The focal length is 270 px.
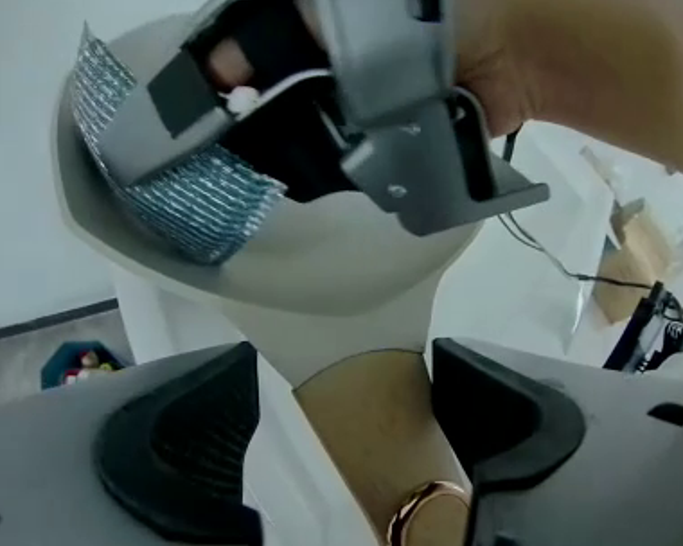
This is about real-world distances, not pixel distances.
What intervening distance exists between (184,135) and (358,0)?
80 mm

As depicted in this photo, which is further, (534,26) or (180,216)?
(180,216)

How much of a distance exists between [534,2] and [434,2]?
0.051 metres

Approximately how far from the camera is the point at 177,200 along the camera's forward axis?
117 millimetres

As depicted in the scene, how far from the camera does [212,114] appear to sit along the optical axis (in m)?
0.082

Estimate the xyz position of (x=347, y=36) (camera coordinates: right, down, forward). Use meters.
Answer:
(0.002, -0.066, 0.058)

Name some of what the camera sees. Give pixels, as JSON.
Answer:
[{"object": "handle", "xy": [378, 516]}]

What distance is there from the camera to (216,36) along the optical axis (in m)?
0.068

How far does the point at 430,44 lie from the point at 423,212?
0.209 ft

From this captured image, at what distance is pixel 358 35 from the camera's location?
57 millimetres

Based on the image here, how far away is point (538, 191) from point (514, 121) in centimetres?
3.3

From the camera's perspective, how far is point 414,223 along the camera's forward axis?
11.0 cm

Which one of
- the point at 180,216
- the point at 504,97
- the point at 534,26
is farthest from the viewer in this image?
the point at 180,216

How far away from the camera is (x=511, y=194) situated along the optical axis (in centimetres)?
10.2

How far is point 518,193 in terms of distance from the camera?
0.333 ft

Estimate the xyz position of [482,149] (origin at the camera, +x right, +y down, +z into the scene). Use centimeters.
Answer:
(5.9, -4.9, 9.7)

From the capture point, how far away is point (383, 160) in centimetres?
9.6
